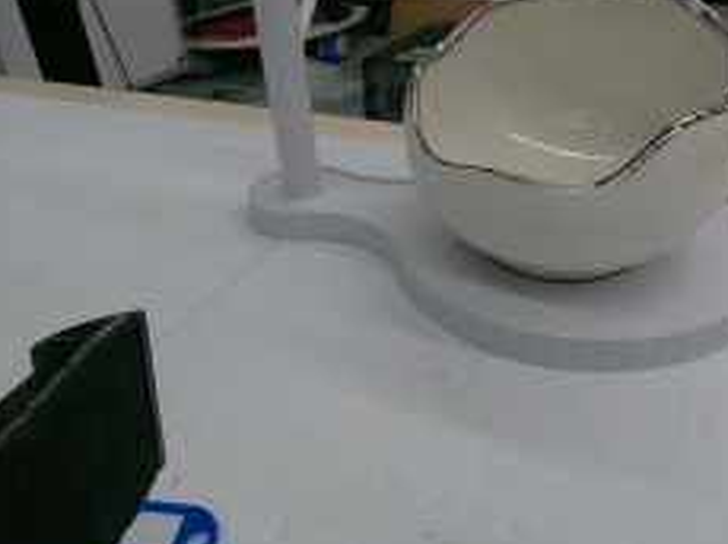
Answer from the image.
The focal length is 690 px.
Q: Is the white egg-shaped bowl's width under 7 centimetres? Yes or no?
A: No
